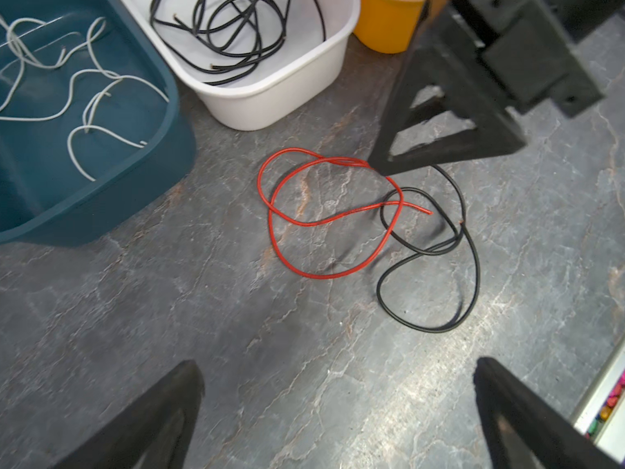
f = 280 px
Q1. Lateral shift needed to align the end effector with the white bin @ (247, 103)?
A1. 6.3 centimeters to the left

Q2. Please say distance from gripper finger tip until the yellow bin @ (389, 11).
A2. 27.2 centimeters

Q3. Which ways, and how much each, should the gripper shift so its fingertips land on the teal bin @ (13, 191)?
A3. 25.9 centimeters to the left / 0.6 centimeters up / 15.3 centimeters forward

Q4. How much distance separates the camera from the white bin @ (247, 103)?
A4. 21.4 centimeters

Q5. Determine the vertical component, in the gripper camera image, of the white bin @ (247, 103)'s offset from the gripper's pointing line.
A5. 6.7 centimeters up

